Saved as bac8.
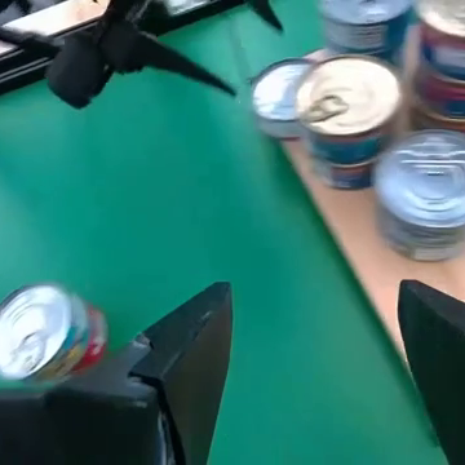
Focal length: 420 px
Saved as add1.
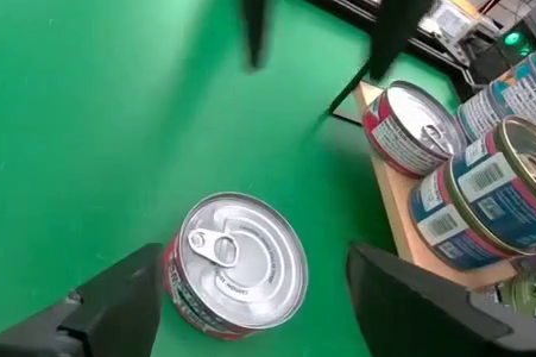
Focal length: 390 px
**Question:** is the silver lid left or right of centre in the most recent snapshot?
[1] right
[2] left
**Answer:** 1

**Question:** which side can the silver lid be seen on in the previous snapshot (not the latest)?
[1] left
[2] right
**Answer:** 2

